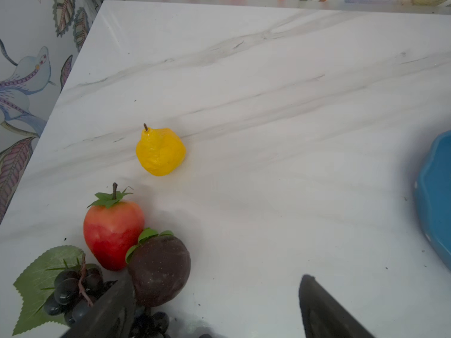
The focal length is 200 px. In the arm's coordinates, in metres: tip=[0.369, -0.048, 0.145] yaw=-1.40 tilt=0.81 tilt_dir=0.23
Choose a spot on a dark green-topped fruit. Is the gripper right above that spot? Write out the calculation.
Dark green-topped fruit: at (159, 272)
Where the gripper would land: (226, 266)
Offset right in the image: about -0.056 m
Offset up in the image: about -0.001 m
Image right, in the arm's axes = (cos(yaw), sin(yaw)) = (cos(-1.40), sin(-1.40)) = (0.170, -0.985)
Image up, in the arm's axes = (-sin(yaw), cos(yaw)) = (0.985, 0.170)
Move = offset right * image right + offset up * image up = -0.056 * (0.170, -0.985) + (-0.001) * (0.985, 0.170) = (-0.011, 0.055) m
Target = tip + move = (0.369, -0.048) + (-0.011, 0.055) = (0.358, 0.007) m
Distance to move = sqrt((-0.011)^2 + 0.055^2) = 0.056 m
Lined up (within 0.02 m)? 0.056 >= 0.02, so no
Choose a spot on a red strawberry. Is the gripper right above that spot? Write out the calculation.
Red strawberry: at (113, 235)
Where the gripper would land: (226, 266)
Offset right in the image: about -0.107 m
Offset up in the image: about 0.029 m
Image right, in the arm's axes = (cos(yaw), sin(yaw)) = (cos(-1.40), sin(-1.40)) = (0.170, -0.985)
Image up, in the arm's axes = (-sin(yaw), cos(yaw)) = (0.985, 0.170)
Move = offset right * image right + offset up * image up = -0.107 * (0.170, -0.985) + 0.029 * (0.985, 0.170) = (0.010, 0.110) m
Target = tip + move = (0.369, -0.048) + (0.010, 0.110) = (0.379, 0.062) m
Distance to move = sqrt(0.010^2 + 0.110^2) = 0.110 m
Lined up (within 0.02 m)? 0.110 >= 0.02, so no
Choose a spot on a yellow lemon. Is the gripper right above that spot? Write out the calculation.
Yellow lemon: at (161, 151)
Where the gripper would land: (226, 266)
Offset right in the image: about -0.066 m
Offset up in the image: about 0.111 m
Image right, in the arm's axes = (cos(yaw), sin(yaw)) = (cos(-1.40), sin(-1.40)) = (0.170, -0.985)
Image up, in the arm's axes = (-sin(yaw), cos(yaw)) = (0.985, 0.170)
Move = offset right * image right + offset up * image up = -0.066 * (0.170, -0.985) + 0.111 * (0.985, 0.170) = (0.098, 0.084) m
Target = tip + move = (0.369, -0.048) + (0.098, 0.084) = (0.467, 0.036) m
Distance to move = sqrt(0.098^2 + 0.084^2) = 0.129 m
Lined up (within 0.02 m)? 0.129 >= 0.02, so no
